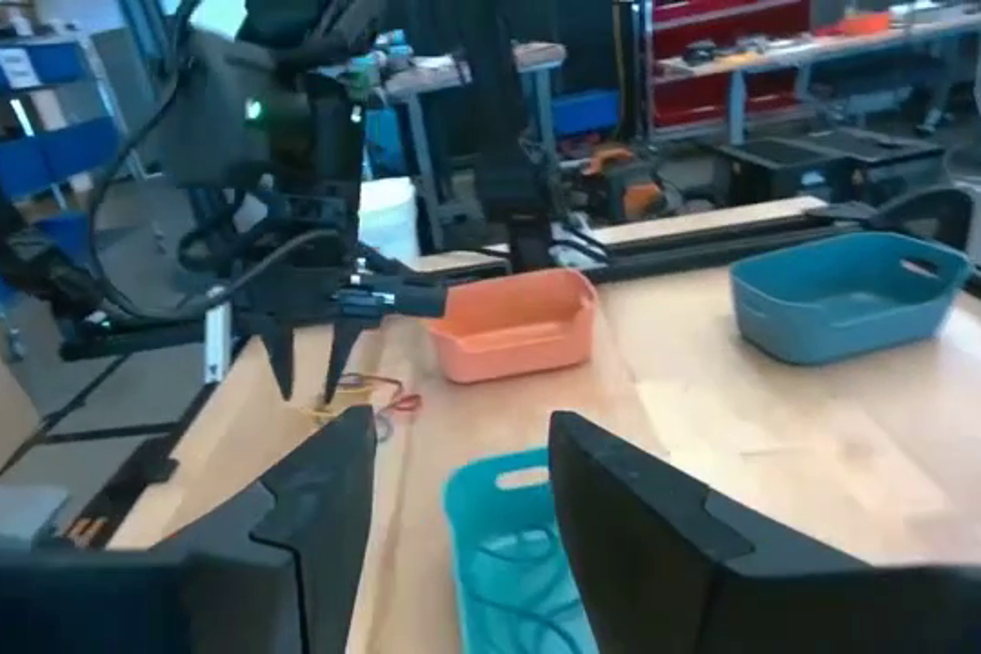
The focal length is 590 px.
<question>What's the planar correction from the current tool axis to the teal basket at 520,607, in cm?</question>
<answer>5.1 cm right / 20.2 cm down</answer>
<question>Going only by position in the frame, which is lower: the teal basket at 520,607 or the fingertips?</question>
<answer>the teal basket at 520,607</answer>
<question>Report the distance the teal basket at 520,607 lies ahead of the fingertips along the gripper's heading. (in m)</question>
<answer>about 0.156 m</answer>
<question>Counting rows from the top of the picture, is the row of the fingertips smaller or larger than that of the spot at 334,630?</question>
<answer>smaller</answer>
